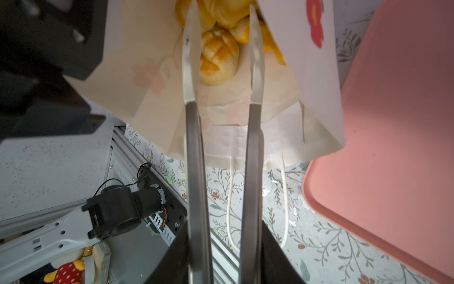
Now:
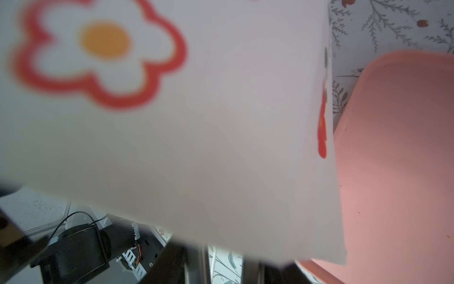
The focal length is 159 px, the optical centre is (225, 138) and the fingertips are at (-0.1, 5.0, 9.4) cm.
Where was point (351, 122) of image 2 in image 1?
[363, 66]
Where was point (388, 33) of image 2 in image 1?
out of view
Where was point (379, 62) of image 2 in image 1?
[389, 2]
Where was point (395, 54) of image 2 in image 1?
out of view
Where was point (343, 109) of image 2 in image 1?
[356, 54]
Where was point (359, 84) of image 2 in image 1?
[371, 26]
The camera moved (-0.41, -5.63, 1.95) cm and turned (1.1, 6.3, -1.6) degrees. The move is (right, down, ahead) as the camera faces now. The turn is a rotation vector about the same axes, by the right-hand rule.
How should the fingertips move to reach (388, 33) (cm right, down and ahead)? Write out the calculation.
Same point in image 1: out of view, so can't triangulate
Estimated depth ≈ 18.6 cm
Right of the camera ≈ 19.2 cm
Down from the camera ≈ -11.5 cm
Offset = (right, down, depth) - fingertips = (19.2, -11.5, 18.6) - (-0.1, 5.0, 9.4) = (19.3, -16.5, 9.2) cm
Is that point where the fingertips would close? no
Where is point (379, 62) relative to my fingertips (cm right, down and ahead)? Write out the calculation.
Same point in image 1: (389, 2)
Lens distortion: small, but non-square pixels can throw off triangulation
Estimated depth ≈ 18.2 cm
Right of the camera ≈ 17.7 cm
Down from the camera ≈ -8.1 cm
Offset = (right, down, depth) - fingertips = (17.7, -8.1, 18.2) - (-0.1, 5.0, 9.4) = (17.8, -13.1, 8.8) cm
Is that point where the fingertips would close? no
